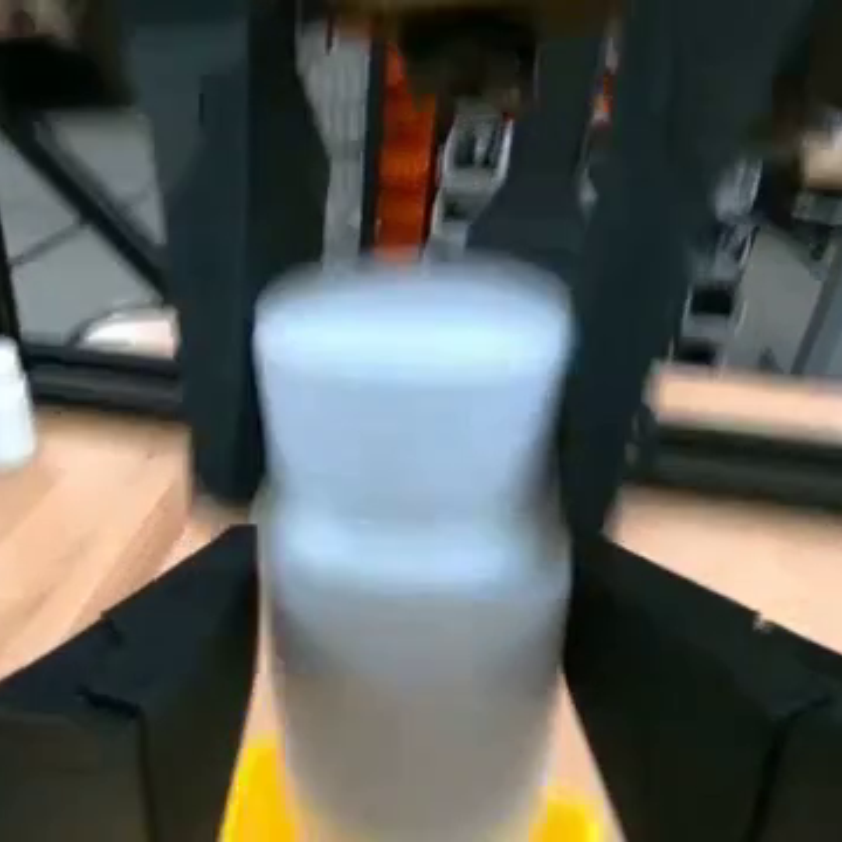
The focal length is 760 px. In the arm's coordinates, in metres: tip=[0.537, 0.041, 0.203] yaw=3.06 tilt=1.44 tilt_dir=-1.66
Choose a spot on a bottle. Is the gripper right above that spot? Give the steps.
Bottle: at (412, 354)
Spot straight below the gripper: (398, 553)
Gap right in the picture: about -0.003 m
Gap up in the picture: about -0.017 m (measured in the arm's xy plane; from this camera angle, the point appears above the landing spot)
Picture right, in the arm's axes = (cos(yaw), sin(yaw)) = (cos(3.06), sin(3.06)) = (-0.997, 0.082)
Picture up, in the arm's axes = (-sin(yaw), cos(yaw)) = (-0.082, -0.997)
Move = gap right * picture right + gap up * picture up = -0.003 * (-0.997, 0.082) + (-0.017) * (-0.082, -0.997) = (0.004, 0.017) m
New position = tip + move = (0.537, 0.041) + (0.004, 0.017) = (0.541, 0.058) m
Distance to move = sqrt(0.004^2 + 0.017^2) = 0.017 m
Lined up (within 0.02 m)? 0.017 < 0.02, so yes
